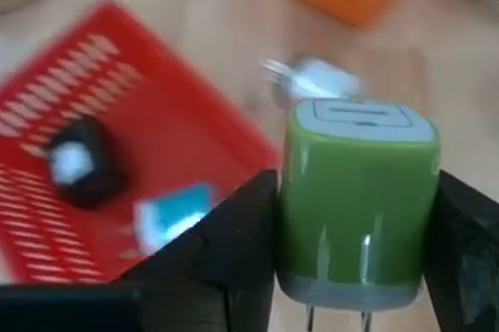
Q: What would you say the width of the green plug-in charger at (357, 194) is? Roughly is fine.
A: 1 inch
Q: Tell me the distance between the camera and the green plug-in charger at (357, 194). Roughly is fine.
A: 3 inches
